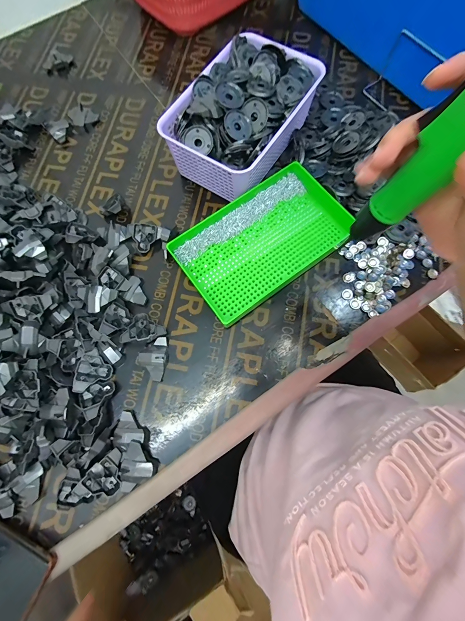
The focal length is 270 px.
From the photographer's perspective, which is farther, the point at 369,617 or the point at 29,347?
the point at 29,347

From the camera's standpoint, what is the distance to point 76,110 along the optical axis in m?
0.501

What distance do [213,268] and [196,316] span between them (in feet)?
0.254

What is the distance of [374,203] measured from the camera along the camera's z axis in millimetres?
230

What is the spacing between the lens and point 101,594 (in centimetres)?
69.4

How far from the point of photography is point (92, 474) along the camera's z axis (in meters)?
0.335

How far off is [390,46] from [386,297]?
1.442 feet

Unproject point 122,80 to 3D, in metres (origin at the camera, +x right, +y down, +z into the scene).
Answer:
(-0.215, -0.447, 0.528)

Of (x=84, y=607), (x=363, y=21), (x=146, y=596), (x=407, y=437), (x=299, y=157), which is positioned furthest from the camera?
(x=146, y=596)

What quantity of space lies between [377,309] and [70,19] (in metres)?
0.851

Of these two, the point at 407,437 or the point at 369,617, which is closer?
the point at 369,617

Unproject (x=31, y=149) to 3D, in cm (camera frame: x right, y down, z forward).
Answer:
(-36.0, -28.8, 48.5)

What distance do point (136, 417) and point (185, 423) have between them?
67 mm

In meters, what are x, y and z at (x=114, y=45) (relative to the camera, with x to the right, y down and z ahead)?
(-0.242, -0.543, 0.557)

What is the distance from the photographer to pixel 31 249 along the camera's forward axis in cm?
37.8

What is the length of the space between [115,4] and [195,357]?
0.808 metres

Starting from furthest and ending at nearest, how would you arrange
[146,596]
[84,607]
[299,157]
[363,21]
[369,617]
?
1. [146,596]
2. [363,21]
3. [299,157]
4. [84,607]
5. [369,617]

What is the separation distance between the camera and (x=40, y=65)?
54.5 cm

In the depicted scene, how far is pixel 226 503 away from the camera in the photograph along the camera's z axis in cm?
47.7

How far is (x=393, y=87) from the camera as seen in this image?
19.67 inches

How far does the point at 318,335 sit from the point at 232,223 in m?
0.210

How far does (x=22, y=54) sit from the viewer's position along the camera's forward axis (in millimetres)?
560

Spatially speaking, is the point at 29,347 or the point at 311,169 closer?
the point at 29,347
